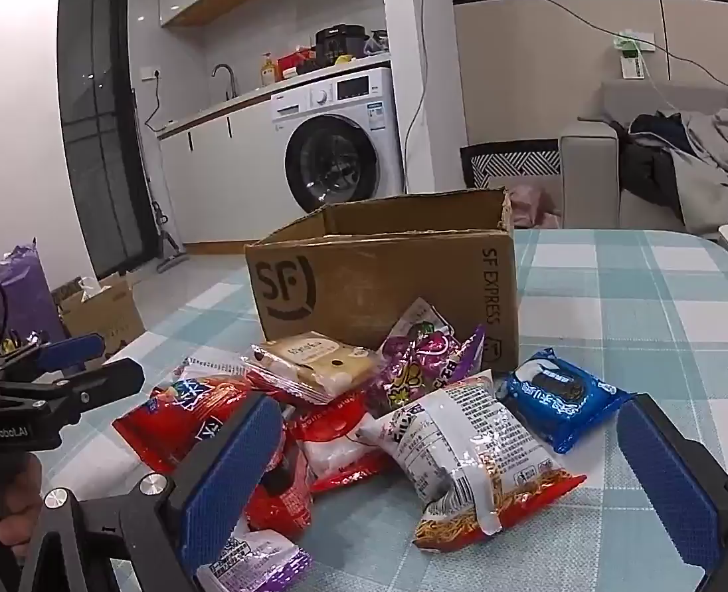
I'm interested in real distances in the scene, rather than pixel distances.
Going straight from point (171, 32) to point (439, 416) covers 3617 millimetres.
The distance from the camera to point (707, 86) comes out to 1289 millimetres.
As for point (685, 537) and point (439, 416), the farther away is point (439, 416).
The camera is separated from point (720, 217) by 1005 millimetres.
